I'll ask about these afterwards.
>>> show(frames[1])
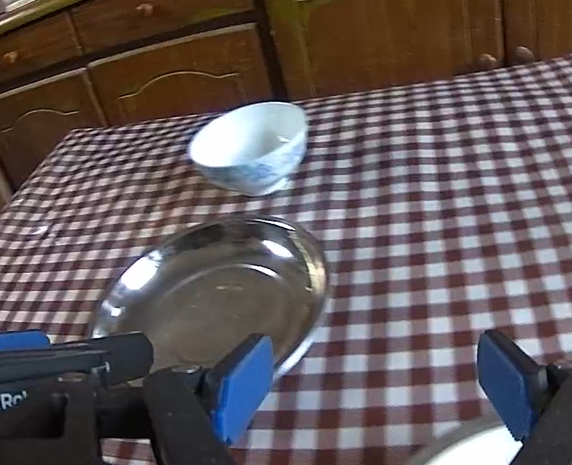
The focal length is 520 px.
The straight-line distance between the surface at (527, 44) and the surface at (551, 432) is 81.0 cm.
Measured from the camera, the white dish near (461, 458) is 23.7 cm away.
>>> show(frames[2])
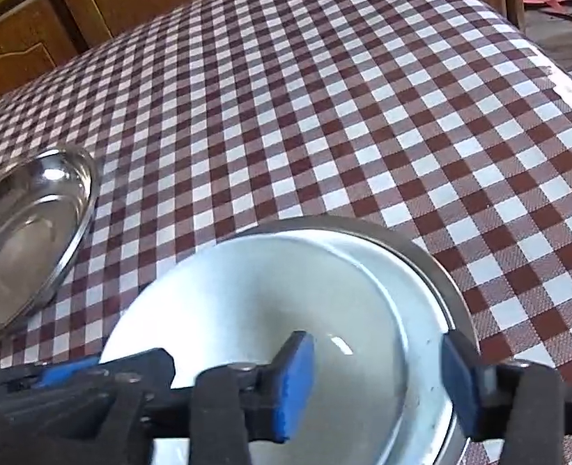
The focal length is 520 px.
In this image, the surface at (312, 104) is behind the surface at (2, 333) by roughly 8.5 cm.
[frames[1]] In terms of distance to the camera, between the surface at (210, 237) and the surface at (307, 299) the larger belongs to the surface at (210, 237).
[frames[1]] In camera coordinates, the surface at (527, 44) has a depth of 72.2 cm.
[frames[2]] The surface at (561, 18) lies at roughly 95.0 cm from the camera.
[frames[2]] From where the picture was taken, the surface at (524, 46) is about 36.8 cm away.
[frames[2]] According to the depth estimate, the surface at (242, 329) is 19.2 cm from the camera.
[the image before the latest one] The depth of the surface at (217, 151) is 58.4 cm.
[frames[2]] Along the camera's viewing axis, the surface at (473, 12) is 42.3 cm out.
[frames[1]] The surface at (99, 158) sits 77.2 cm from the camera.
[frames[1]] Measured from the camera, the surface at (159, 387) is 9.1 cm away.
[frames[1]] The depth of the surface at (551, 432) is 6.6 cm.
